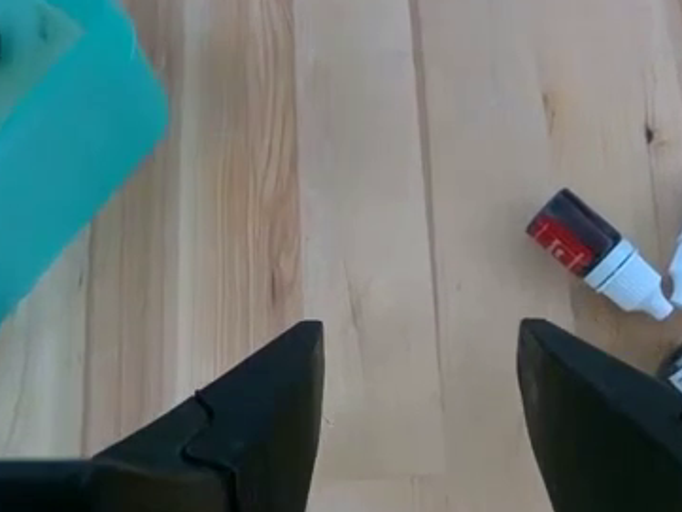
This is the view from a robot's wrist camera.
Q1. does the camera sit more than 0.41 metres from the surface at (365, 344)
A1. no

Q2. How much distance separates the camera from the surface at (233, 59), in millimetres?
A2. Close to 232 millimetres.

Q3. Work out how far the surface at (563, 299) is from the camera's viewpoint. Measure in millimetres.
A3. The camera is 194 millimetres from the surface at (563, 299).

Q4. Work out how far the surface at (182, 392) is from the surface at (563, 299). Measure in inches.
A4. 5.1 inches or so.

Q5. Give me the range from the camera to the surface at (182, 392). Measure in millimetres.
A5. 207 millimetres, roughly.

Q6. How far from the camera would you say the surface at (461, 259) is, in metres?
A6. 0.202 metres from the camera.

